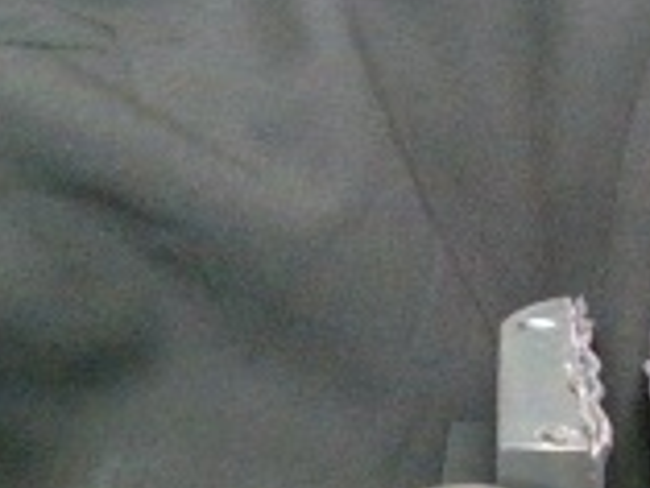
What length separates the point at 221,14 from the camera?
0.20 m

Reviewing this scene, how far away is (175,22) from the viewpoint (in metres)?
0.20

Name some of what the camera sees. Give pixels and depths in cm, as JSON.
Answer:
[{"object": "black trousers", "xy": [171, 138], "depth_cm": 18.0}]

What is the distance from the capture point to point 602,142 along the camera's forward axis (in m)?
0.14

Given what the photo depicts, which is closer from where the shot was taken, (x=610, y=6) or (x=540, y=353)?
(x=540, y=353)

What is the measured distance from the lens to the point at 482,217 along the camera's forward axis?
0.508 ft

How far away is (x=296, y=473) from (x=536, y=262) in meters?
0.05

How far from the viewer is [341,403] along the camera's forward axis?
0.484ft

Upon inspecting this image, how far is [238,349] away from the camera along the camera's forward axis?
6.28 inches

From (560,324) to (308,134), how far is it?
8.1cm

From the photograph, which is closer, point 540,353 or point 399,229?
point 540,353

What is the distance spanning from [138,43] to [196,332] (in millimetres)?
70

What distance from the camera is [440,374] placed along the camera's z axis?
144 mm

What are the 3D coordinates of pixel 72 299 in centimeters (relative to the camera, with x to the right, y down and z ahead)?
(-4.3, 1.0, 17.3)

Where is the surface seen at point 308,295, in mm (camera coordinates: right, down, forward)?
(-2, 9, 155)

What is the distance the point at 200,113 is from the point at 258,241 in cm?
3.7

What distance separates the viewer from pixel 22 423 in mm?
167
